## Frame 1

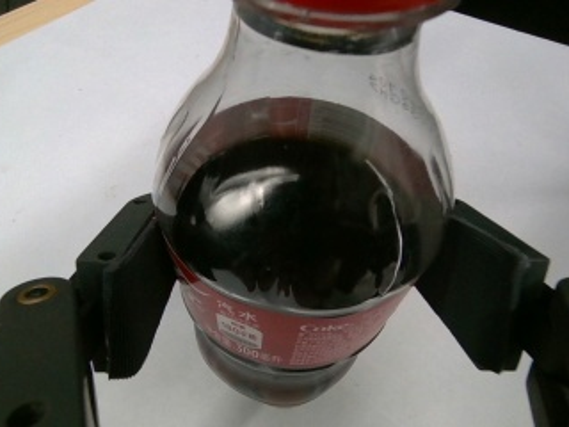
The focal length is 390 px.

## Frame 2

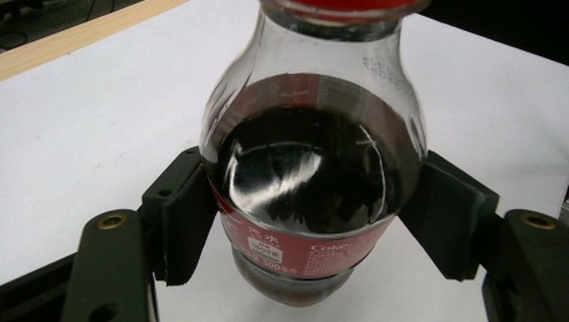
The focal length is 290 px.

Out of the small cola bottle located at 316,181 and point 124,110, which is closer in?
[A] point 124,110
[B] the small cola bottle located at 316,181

[B] the small cola bottle located at 316,181

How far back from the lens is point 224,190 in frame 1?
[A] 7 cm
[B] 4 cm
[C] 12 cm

[A] 7 cm

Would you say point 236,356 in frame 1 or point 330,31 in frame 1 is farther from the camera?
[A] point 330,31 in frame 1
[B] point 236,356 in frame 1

[B] point 236,356 in frame 1

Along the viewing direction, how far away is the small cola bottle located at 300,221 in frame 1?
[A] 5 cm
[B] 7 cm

[B] 7 cm

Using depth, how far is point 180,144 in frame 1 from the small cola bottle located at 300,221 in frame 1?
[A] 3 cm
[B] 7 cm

[A] 3 cm

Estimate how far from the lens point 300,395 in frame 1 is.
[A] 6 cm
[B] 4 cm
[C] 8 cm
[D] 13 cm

[D] 13 cm

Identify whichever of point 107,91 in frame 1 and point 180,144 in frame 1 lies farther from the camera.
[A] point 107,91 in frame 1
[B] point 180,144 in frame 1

[A] point 107,91 in frame 1

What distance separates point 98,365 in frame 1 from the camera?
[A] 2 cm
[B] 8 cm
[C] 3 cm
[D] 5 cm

[B] 8 cm

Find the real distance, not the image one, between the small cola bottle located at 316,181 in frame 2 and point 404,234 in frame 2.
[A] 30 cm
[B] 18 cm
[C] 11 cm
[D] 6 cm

[B] 18 cm

